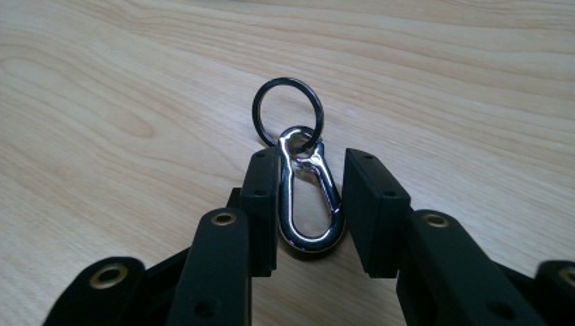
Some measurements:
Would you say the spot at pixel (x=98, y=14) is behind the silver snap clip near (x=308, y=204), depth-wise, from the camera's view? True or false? True
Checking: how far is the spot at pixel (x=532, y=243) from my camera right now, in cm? Around 10.1 cm
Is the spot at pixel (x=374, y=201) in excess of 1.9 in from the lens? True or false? True
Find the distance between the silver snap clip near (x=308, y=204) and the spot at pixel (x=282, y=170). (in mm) Around 16 mm
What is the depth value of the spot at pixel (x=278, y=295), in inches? Around 3.9 in
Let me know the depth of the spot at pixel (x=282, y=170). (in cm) Around 9.8 cm
